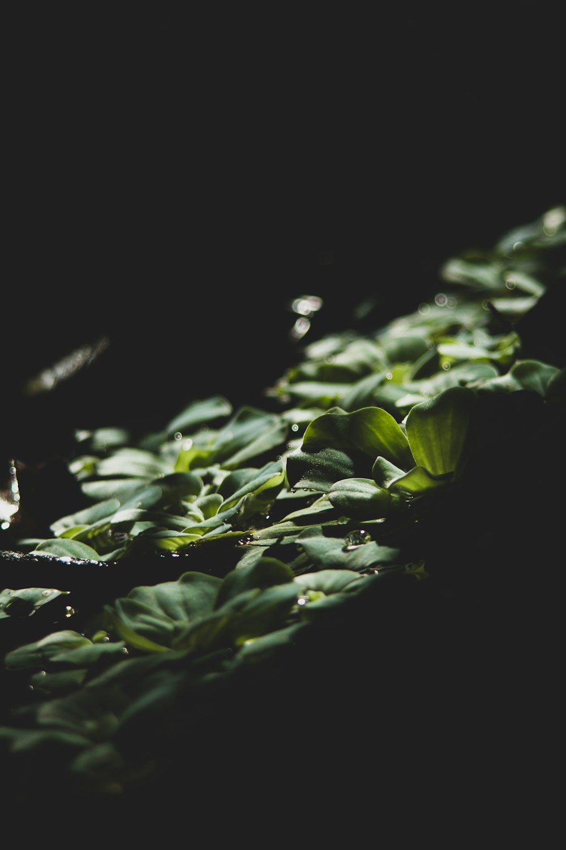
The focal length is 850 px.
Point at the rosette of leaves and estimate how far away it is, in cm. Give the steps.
Location: (171, 488)
Edge pixels: (23, 547), (287, 429)
Span in pixels = √((287 - 23)² + (547 - 429)²) = 289 px
Real span ≈ 11.2 cm
Depth = focal length × real span / span in pixels = 850 × 11.2 / 289 = 32.9 cm
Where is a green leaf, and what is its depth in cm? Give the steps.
Location: (346, 447)
Edge pixels: (287, 468), (399, 428)
Span in pixels = √((399 - 287)² + (468 - 428)²) = 119 px
Real span ≈ 4.2 cm
Depth = focal length × real span / span in pixels = 850 × 4.2 / 119 = 30.0 cm
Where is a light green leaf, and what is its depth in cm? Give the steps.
Location: (440, 429)
Edge pixels: (425, 468), (457, 387)
Span in pixels = √((457 - 425)² + (468 - 387)²) = 87 px
Real span ≈ 2.9 cm
Depth = focal length × real span / span in pixels = 850 × 2.9 / 87 = 28.3 cm
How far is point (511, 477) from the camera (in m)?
0.274
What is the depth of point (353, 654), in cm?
23.6
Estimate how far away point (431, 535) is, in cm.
26.6
